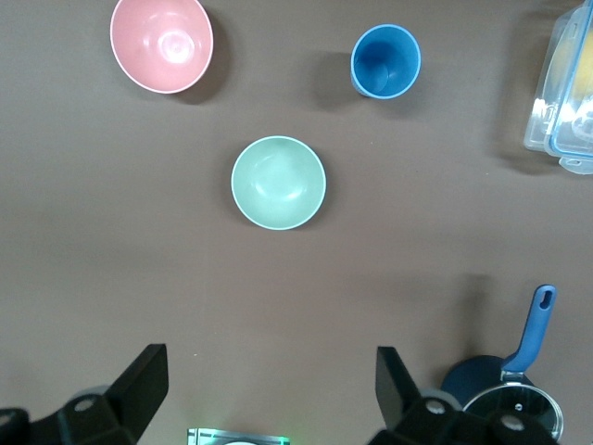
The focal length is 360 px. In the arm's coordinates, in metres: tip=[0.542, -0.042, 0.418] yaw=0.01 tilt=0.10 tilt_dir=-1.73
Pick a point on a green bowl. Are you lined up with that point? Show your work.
Green bowl: at (279, 175)
Where the gripper would land: (293, 207)
Offset right in the image ≈ -0.021 m
Offset up in the image ≈ 0.048 m
Image right, in the arm's axes = (cos(yaw), sin(yaw)) = (cos(0.01), sin(0.01)) = (1.000, 0.010)
Image up, in the arm's axes = (-sin(yaw), cos(yaw)) = (-0.010, 1.000)
Move = offset right × image right + offset up × image up = -0.021 × (1.000, 0.010) + 0.048 × (-0.010, 1.000) = (-0.021, 0.048) m
New position = tip + move = (0.542, -0.042) + (-0.021, 0.048) = (0.521, 0.006) m
Distance to move = √((-0.021)² + 0.048²) = 0.052 m
Lined up (within 0.02 m)? 0.052 ≥ 0.02, so no
